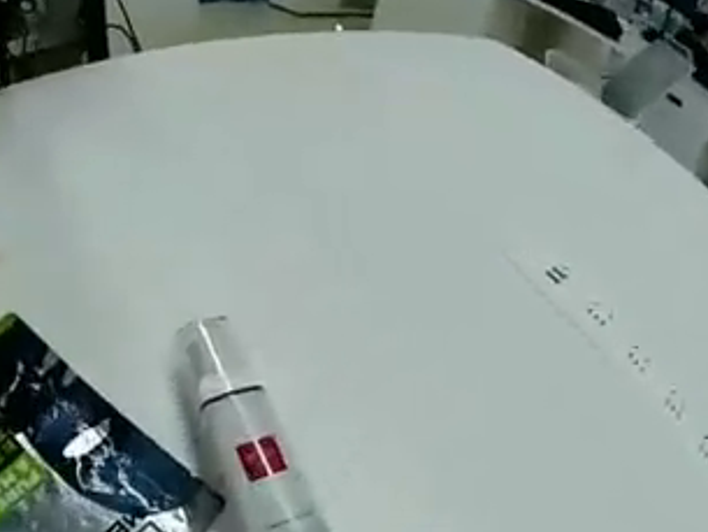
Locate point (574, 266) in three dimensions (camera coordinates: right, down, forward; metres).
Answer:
(0.171, -0.007, 0.355)

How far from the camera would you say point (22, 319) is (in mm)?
214

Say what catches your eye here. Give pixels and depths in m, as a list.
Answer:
- green sachet (31, 477): 0.154 m

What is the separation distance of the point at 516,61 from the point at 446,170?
53.3 centimetres

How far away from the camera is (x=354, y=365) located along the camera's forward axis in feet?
0.782

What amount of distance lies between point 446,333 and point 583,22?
2285 millimetres

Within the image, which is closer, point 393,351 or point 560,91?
point 393,351

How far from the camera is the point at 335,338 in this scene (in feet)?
0.818

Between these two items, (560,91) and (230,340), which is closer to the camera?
(230,340)

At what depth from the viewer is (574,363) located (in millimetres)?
279

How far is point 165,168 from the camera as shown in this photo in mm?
333

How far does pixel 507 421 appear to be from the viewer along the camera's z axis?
23.5 cm

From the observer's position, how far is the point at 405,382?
0.238m

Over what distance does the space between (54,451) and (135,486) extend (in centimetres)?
4.0

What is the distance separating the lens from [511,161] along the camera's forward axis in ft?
1.504

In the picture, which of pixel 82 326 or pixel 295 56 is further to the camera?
pixel 295 56

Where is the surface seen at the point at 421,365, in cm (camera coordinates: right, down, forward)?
(3.5, 5.0, 24.8)

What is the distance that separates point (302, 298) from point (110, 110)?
27.9 cm
